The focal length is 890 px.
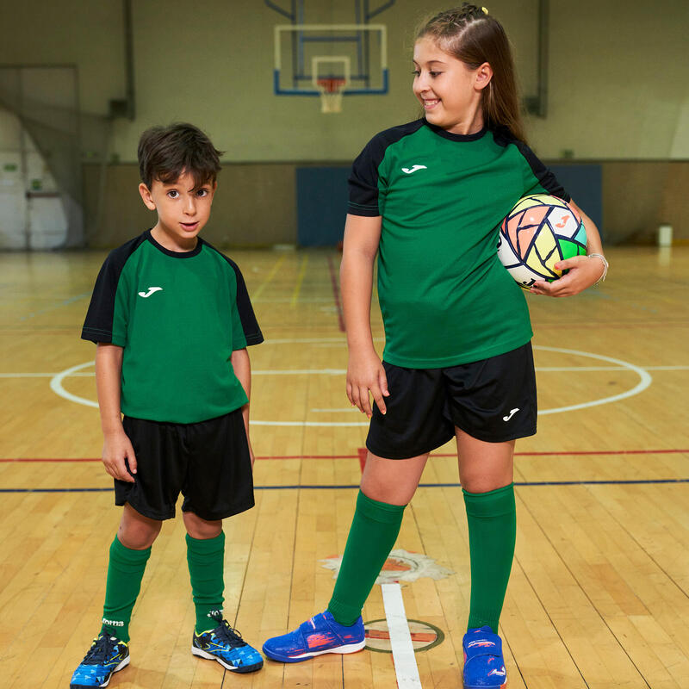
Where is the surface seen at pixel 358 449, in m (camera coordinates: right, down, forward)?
(0.06, 0.47, 4.00)

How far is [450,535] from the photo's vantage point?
2.89 meters

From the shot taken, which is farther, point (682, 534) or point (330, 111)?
point (330, 111)

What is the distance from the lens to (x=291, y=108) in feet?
59.9

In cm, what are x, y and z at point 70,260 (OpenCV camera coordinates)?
(-496, -152, 1611)

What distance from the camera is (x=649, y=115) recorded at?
59.8 feet

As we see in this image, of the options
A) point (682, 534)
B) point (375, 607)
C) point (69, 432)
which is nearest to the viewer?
point (375, 607)

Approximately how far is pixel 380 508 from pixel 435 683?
407 millimetres

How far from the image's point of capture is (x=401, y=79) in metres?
18.0

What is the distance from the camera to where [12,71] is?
17.8 metres

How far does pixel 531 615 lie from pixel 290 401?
9.18 ft

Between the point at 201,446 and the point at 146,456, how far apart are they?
0.12 metres

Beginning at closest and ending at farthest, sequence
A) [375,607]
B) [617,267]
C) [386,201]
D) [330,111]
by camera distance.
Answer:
[386,201] → [375,607] → [617,267] → [330,111]

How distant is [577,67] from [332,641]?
707 inches

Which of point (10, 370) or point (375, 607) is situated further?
point (10, 370)

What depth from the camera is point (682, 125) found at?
18562 mm

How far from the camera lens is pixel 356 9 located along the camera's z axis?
17.5m

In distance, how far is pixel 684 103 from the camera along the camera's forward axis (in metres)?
18.3

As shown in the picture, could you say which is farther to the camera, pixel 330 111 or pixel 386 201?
pixel 330 111

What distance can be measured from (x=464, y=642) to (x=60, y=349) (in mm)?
5462

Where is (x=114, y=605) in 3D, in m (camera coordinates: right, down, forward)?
(-0.53, 0.60, 2.04)

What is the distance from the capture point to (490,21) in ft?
5.99

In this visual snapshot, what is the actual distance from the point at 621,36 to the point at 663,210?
368cm
